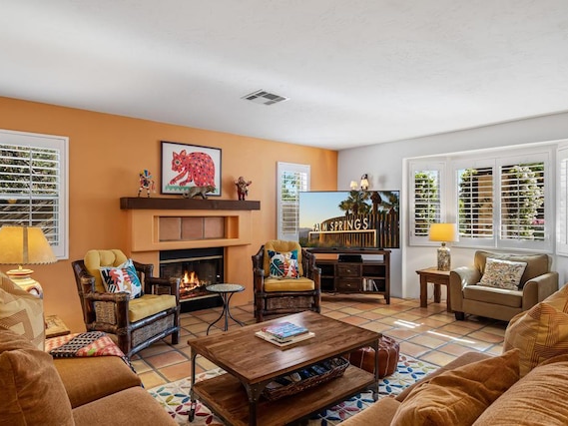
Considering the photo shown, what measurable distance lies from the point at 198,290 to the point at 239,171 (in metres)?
1.79

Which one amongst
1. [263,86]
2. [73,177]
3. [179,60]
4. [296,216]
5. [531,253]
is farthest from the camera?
[296,216]

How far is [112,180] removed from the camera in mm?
4378

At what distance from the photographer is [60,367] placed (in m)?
2.06

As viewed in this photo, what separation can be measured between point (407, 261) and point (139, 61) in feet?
15.5

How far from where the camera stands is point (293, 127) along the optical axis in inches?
197

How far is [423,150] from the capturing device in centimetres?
561

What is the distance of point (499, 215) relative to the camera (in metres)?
5.20

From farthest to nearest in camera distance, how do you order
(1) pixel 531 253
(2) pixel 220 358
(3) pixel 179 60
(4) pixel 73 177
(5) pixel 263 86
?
(1) pixel 531 253
(4) pixel 73 177
(5) pixel 263 86
(3) pixel 179 60
(2) pixel 220 358

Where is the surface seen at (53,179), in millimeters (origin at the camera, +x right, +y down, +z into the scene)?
(-2441, -359, 3994)

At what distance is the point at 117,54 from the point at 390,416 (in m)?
2.88

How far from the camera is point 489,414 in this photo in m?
0.90

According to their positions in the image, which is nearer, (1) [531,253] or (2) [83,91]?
(2) [83,91]

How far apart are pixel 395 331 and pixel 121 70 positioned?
12.4 ft

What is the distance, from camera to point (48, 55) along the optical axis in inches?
109

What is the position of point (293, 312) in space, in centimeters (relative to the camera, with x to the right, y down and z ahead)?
(12, 122, 459)

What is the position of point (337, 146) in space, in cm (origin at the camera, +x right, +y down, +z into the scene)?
(92, -114, 637)

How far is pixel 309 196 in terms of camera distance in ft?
18.9

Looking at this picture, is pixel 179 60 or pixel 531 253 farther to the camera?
pixel 531 253

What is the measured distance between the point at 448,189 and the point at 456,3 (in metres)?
4.01

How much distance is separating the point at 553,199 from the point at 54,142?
5876 millimetres

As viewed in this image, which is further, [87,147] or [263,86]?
[87,147]

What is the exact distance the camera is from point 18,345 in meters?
1.35
